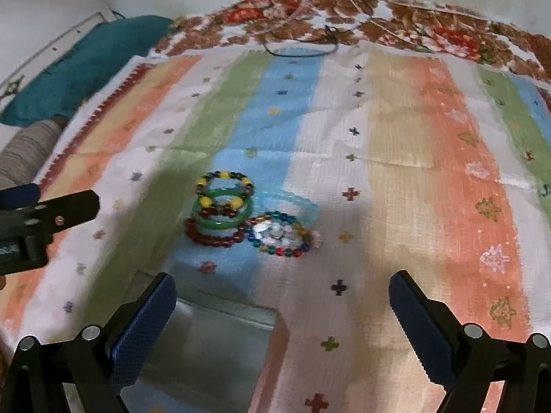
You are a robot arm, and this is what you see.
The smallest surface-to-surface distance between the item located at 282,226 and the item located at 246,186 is 2.4 cm.
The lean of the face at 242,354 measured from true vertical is 88°.
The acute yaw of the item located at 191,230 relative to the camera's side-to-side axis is 9°.
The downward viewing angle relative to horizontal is 53°.
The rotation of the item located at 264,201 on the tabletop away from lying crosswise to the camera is 25°.
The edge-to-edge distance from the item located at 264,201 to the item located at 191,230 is 2.1 cm.
